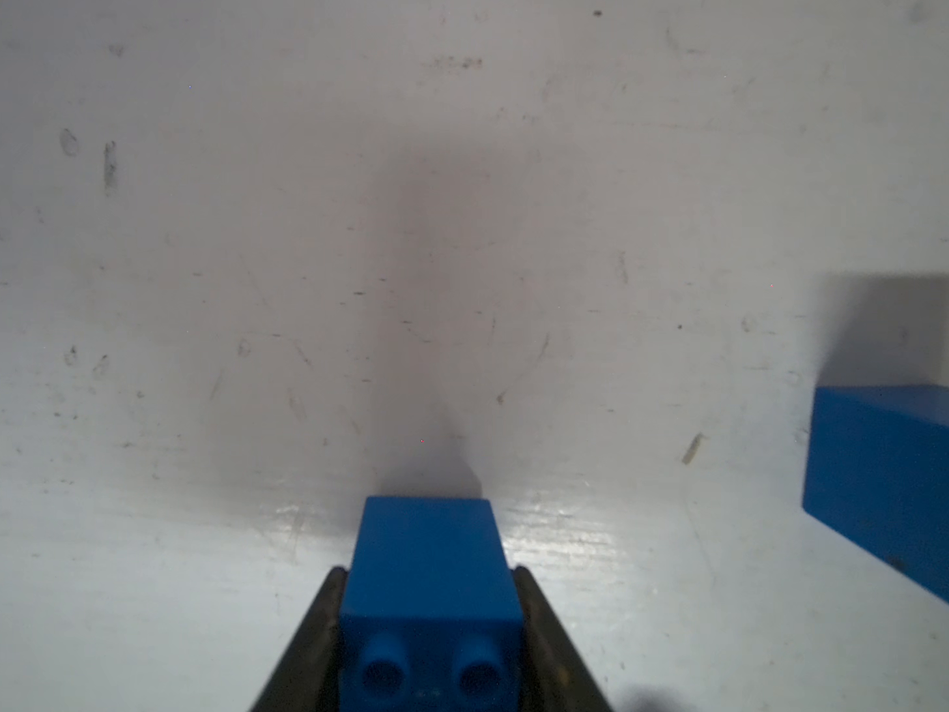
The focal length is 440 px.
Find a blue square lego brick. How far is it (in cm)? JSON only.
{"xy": [431, 619], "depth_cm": 7.2}
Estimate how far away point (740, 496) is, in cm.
11.3
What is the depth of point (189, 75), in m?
0.100
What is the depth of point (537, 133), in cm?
10.1
